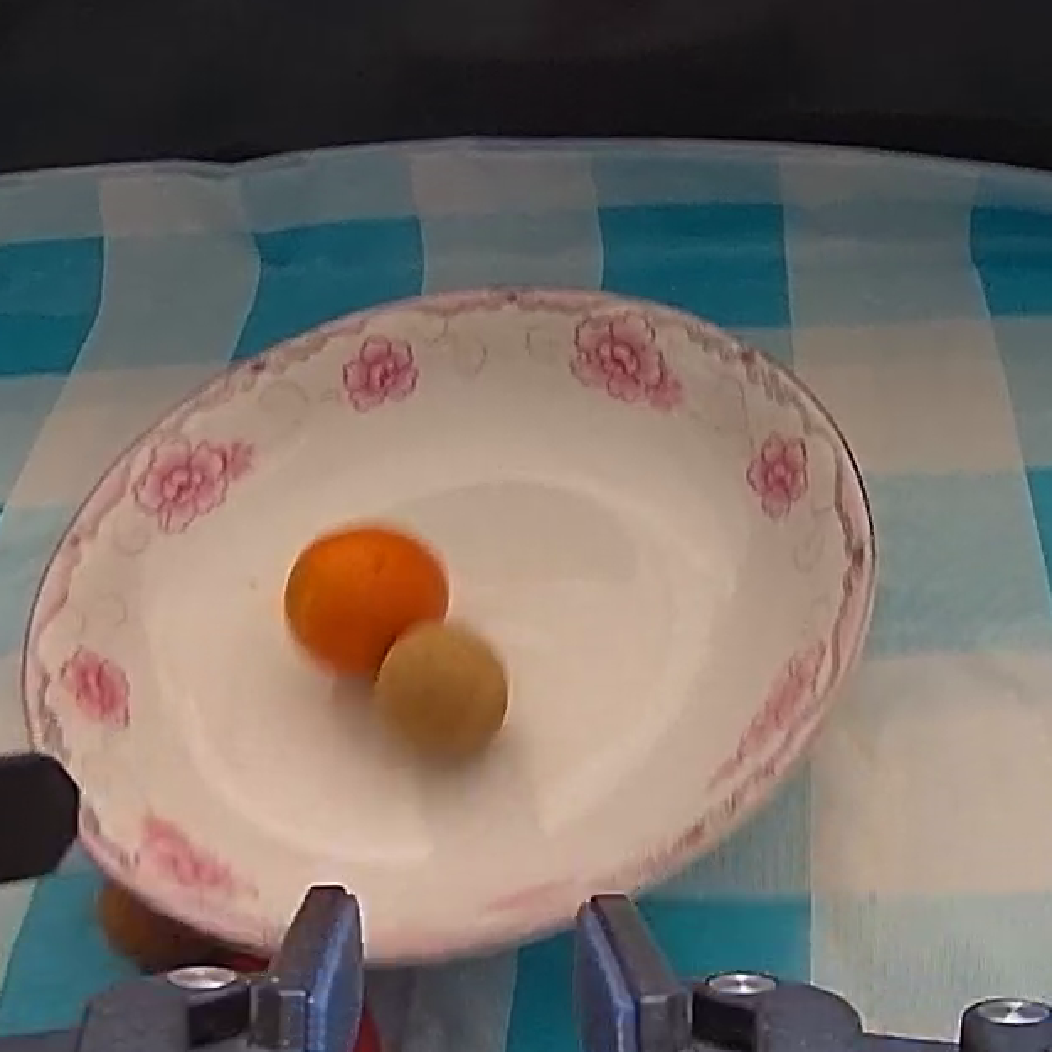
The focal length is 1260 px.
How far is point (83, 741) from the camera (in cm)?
25.6
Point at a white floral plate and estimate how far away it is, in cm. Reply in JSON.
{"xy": [640, 505], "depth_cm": 28.8}
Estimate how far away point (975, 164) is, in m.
0.316
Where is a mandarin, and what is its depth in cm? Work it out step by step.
Location: (361, 589)
Edges: (301, 643), (421, 543)
Span in the image = √((421 − 301)² + (643 − 543)²) = 156 px
Actual span ≈ 3.3 cm
Depth = focal length × actual span / span in the image = 1260 × 3.3 / 156 = 26.7 cm
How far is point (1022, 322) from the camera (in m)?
0.312
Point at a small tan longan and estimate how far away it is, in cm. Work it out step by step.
Location: (445, 680)
Edges: (395, 642), (491, 737)
Span in the image = √((491 − 395)² + (737 − 642)²) = 135 px
Actual span ≈ 2.7 cm
Depth = focal length × actual span / span in the image = 1260 × 2.7 / 135 = 25.2 cm
